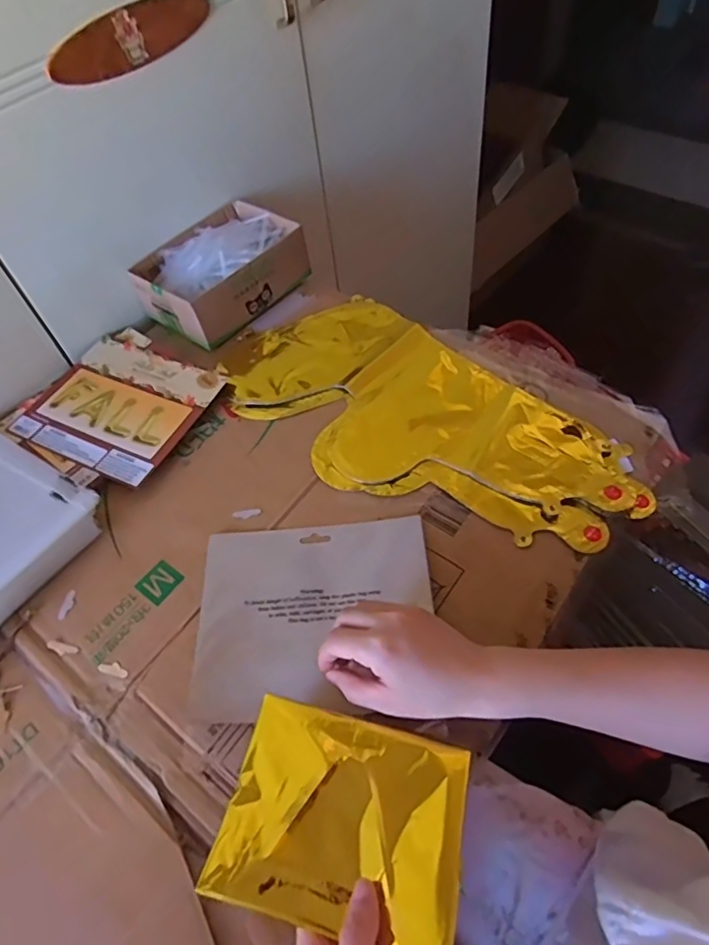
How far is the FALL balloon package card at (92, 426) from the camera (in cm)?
61.5
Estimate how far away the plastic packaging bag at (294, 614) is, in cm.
47.7
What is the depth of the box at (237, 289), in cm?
71.4
